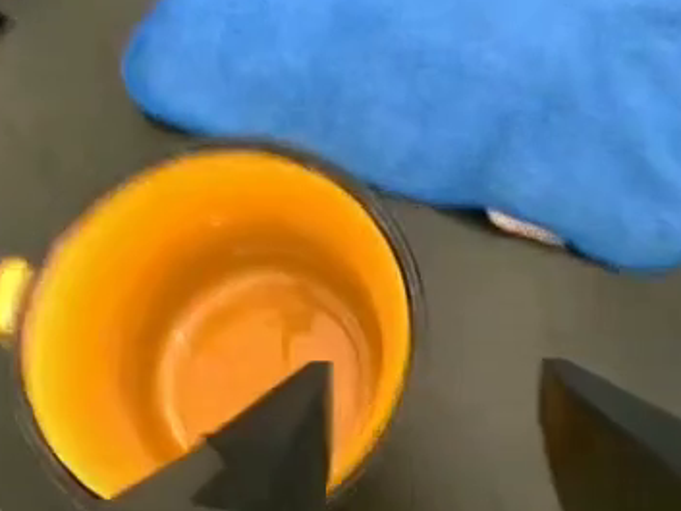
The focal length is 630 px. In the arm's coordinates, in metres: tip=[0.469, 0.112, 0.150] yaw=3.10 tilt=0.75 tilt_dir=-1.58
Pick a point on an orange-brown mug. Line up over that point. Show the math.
Orange-brown mug: pixel (218, 322)
Spot straight below the gripper: (412, 466)
Gap right in the picture ≈ -0.075 m
Gap up in the picture ≈ 0.053 m
Picture right, in the arm's axes = (cos(yaw), sin(yaw)) = (cos(3.10), sin(3.10)) = (-0.999, 0.042)
Picture up, in the arm's axes = (-sin(yaw), cos(yaw)) = (-0.042, -0.999)
Move = gap right × picture right + gap up × picture up = -0.075 × (-0.999, 0.042) + 0.053 × (-0.042, -0.999) = (0.073, -0.056) m
New position = tip + move = (0.469, 0.112) + (0.073, -0.056) = (0.542, 0.056) m
Length of the move = √(0.073² + (-0.056)²) = 0.092 m
Lined up already (within 0.02 m)? 0.092 ≥ 0.02, so no
